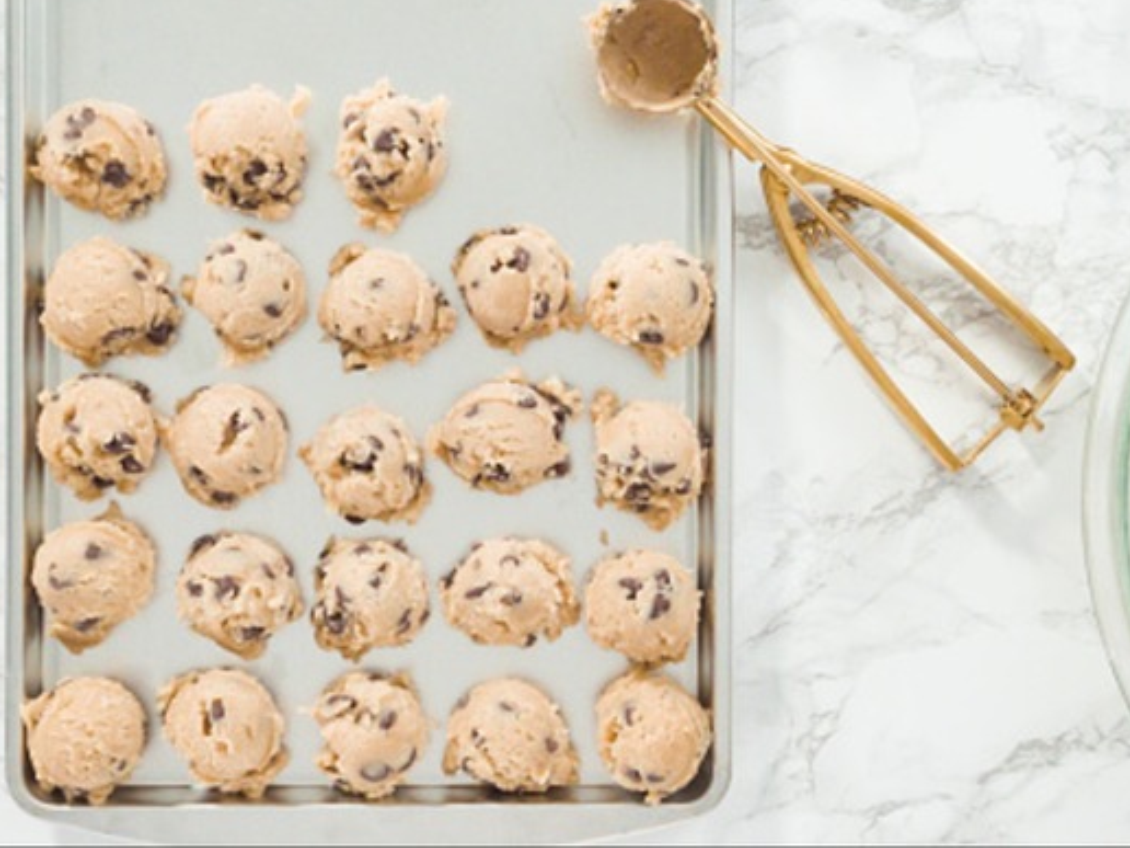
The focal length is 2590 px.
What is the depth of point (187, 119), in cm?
83.4
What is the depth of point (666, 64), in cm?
82.5
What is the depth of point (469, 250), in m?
0.839
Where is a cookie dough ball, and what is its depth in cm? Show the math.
Location: (506, 434)
Edges: (436, 454), (579, 408)
Apparent size = √((579 - 436)² + (454 - 408)²) = 150 px
Actual size ≈ 4.8 cm
Distance from the camera = focal length · actual size / apparent size = 2590 · 4.8 / 150 = 82.9 cm
